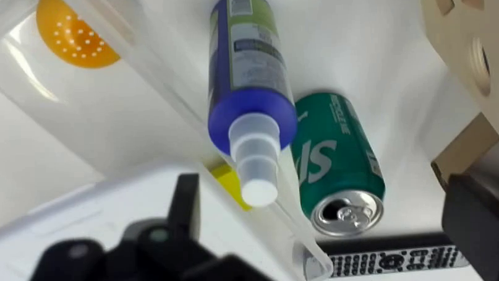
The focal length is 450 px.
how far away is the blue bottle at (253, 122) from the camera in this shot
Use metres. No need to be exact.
Approximately 0.23 metres

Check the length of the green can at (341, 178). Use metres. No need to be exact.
Approximately 0.12 metres

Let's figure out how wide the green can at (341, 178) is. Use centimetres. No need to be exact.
Approximately 6 centimetres

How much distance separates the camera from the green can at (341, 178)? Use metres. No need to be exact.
Approximately 0.32 metres

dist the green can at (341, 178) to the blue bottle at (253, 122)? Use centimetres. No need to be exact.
Approximately 12 centimetres

